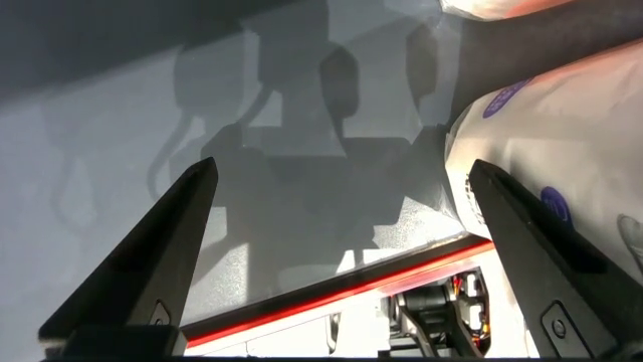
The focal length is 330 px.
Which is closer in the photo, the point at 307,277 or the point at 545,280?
the point at 545,280

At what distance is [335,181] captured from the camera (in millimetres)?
169

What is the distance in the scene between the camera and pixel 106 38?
0.528ft

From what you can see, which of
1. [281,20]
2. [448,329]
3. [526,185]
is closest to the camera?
[526,185]

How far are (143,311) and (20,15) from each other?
0.171 m

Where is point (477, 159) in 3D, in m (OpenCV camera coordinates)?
(0.063, -0.010, 0.133)

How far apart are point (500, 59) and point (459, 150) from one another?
54mm

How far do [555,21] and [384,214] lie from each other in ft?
0.424

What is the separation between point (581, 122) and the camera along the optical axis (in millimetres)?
98

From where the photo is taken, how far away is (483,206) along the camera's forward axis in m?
0.124

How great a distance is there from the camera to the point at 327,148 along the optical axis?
168 millimetres

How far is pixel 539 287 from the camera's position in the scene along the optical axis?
0.090m

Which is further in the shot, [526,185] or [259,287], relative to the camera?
[259,287]

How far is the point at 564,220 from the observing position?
3.75 inches

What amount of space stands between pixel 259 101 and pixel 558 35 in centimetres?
15.4

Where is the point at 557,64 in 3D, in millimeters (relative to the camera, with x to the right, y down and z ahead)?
(121, -61, 168)

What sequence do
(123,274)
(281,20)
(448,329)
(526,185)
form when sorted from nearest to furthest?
(123,274), (526,185), (281,20), (448,329)

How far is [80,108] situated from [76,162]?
0.087 ft

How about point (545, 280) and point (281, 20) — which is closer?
point (545, 280)

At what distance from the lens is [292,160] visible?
0.168 meters

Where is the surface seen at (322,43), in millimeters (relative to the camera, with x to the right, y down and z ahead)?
(1, -70, 164)

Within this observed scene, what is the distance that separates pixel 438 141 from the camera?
0.558ft
